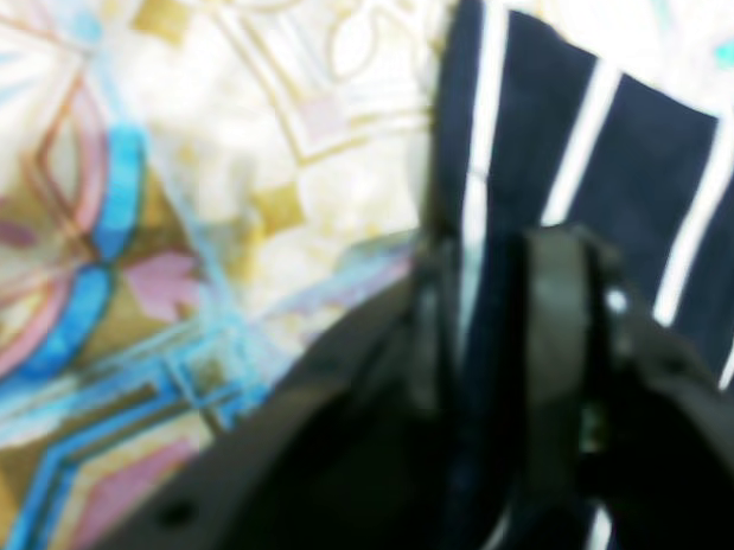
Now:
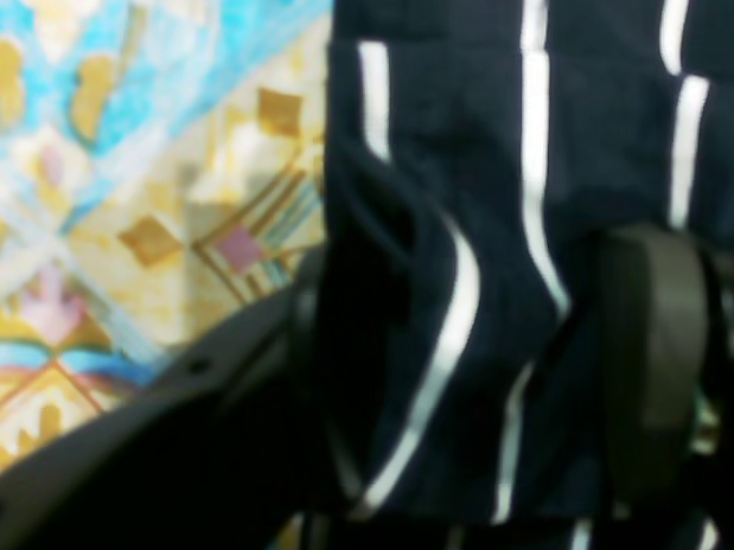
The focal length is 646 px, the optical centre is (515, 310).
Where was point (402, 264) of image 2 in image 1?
moved
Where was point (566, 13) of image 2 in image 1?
moved
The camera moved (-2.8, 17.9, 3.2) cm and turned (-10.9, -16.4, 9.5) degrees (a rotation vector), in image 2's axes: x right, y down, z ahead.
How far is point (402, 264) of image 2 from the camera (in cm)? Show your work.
Same point in image 1: it moved, so can't triangulate
Depth: about 9.8 cm
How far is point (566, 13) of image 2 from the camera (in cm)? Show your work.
Same point in image 1: it moved, so can't triangulate
Depth: about 10.1 cm
